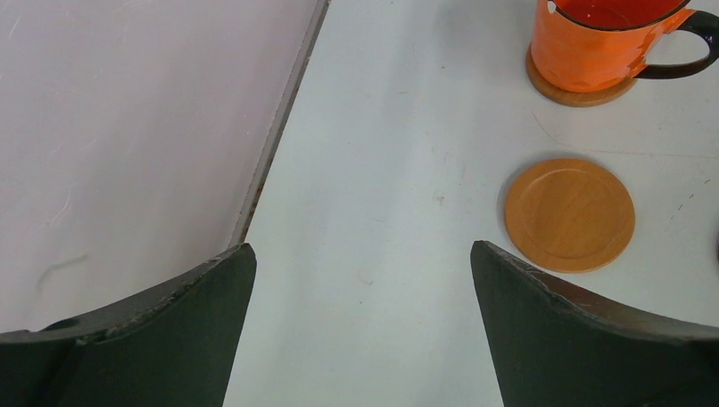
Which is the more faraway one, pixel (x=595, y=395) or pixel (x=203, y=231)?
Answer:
pixel (x=203, y=231)
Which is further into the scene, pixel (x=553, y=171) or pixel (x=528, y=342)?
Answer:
pixel (x=553, y=171)
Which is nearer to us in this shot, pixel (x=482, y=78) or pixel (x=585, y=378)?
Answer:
pixel (x=585, y=378)
